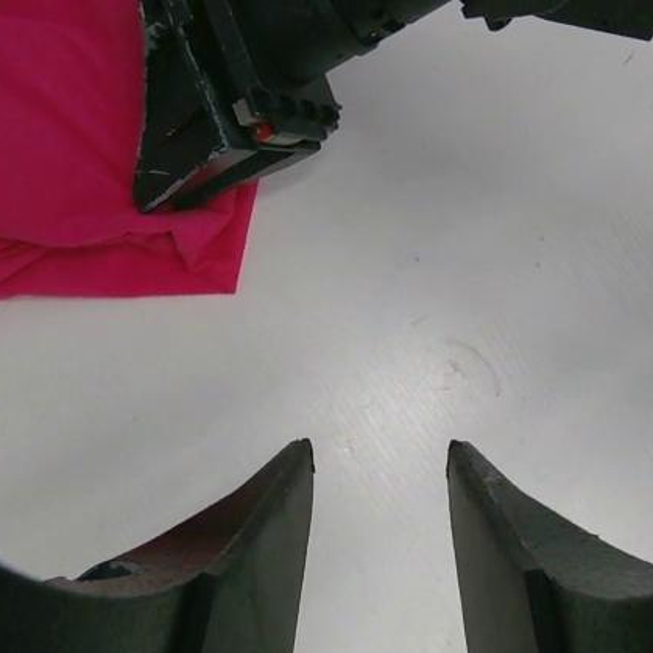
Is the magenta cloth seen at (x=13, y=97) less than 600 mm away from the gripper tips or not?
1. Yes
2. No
1
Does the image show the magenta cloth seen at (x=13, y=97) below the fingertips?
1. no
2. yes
1
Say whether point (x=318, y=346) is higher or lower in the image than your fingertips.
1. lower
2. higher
2
